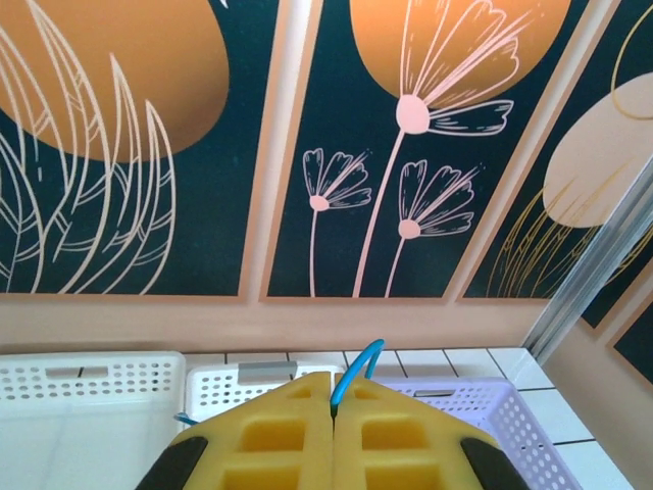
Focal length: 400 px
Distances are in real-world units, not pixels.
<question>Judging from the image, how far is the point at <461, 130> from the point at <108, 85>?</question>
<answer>Roughly 41.0 cm.</answer>
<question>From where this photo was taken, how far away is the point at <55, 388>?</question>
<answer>Roughly 49.6 cm.</answer>
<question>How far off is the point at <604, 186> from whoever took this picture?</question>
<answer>Roughly 63.7 cm.</answer>
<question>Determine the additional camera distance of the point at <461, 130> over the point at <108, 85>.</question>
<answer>Roughly 12.2 cm.</answer>
